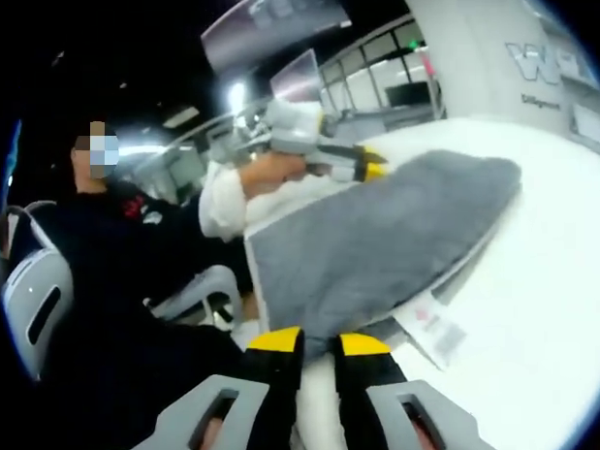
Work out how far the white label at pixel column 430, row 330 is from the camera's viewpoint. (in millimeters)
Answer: Depth: 93 mm.
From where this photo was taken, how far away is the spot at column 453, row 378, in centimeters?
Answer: 6.1 cm.
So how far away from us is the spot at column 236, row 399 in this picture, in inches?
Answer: It's about 1.9 in away.
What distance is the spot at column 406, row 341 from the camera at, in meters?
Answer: It's about 0.095 m away.
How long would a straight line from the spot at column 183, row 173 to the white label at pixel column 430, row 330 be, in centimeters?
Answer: Roughly 527.8 cm.
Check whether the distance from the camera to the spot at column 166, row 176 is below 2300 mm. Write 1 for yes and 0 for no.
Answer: 0
